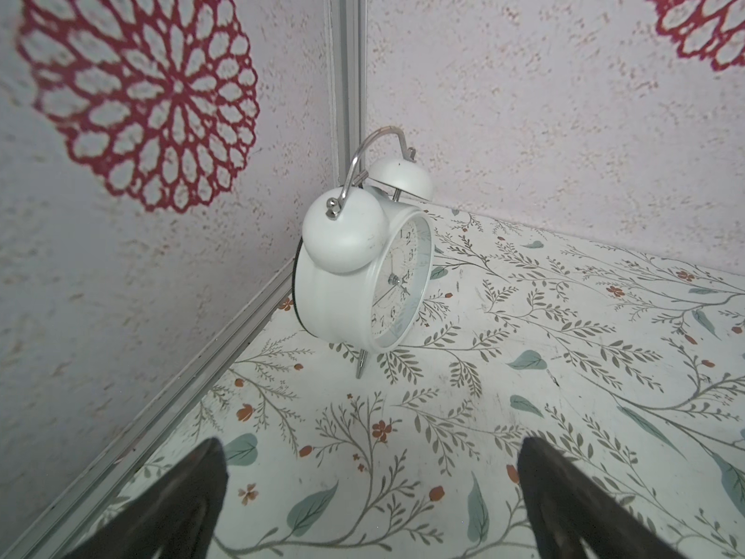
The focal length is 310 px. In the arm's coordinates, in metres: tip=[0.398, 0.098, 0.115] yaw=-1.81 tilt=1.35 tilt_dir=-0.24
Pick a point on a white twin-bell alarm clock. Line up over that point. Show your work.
White twin-bell alarm clock: pixel (357, 276)
Where the gripper would land: (382, 548)
Error right in the image: about -0.013 m
Error up in the image: about 0.097 m
Image right, in the arm's axes = (cos(yaw), sin(yaw)) = (cos(-1.81), sin(-1.81)) = (-0.237, -0.972)
Image up, in the arm's axes = (-sin(yaw), cos(yaw)) = (0.972, -0.237)
Move = error right * image right + error up * image up = -0.013 * (-0.237, -0.972) + 0.097 * (0.972, -0.237) = (0.097, -0.010) m
Target = tip + move = (0.398, 0.098) + (0.097, -0.010) = (0.495, 0.088) m
Distance to move = sqrt(0.097^2 + (-0.010)^2) = 0.098 m
Lined up before moving (within 0.02 m)? 0.098 >= 0.02, so no
